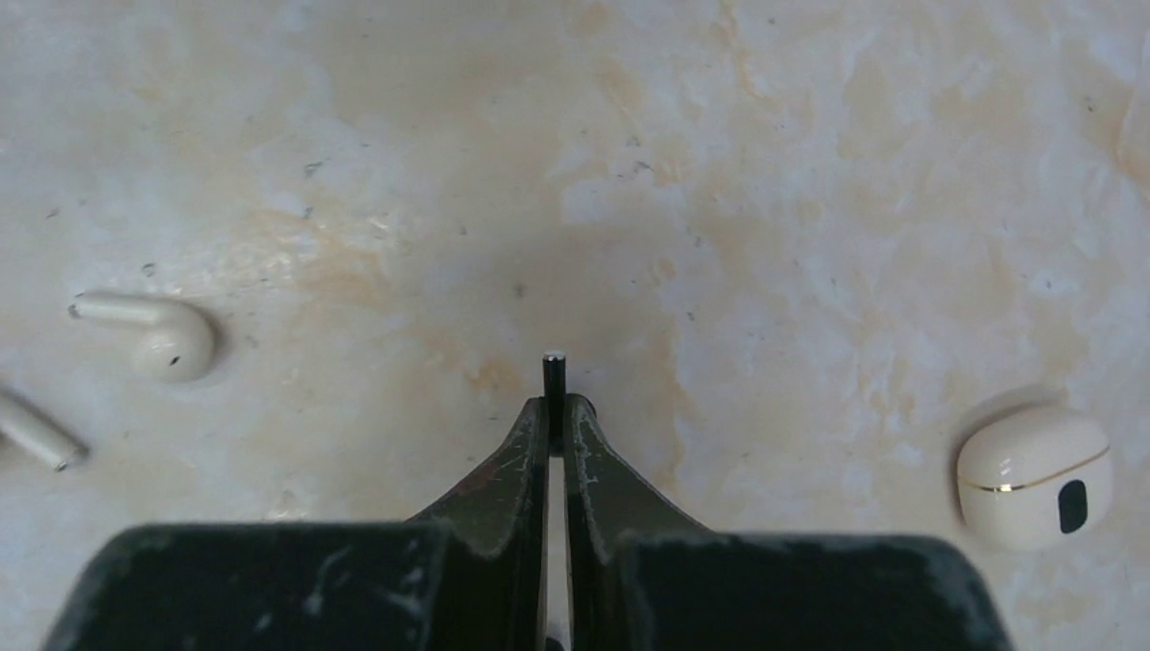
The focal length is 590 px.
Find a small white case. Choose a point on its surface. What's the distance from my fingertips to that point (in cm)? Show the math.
Where the fingertips would meet: at (559, 410), depth ≈ 14.9 cm
Small white case: at (1036, 471), depth ≈ 18.8 cm
Forward = object depth - fingertip depth = 18.8 - 14.9 = 3.9 cm
Right of the fingertips ≈ 15.4 cm
Down from the fingertips ≈ 2.6 cm
Total distance = √(forward² + right² + down²) = √(3.9² + 15.4² + 2.6²) = 16.1 cm
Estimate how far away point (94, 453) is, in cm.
14.2
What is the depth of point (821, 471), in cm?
19.4
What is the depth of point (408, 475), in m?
0.161
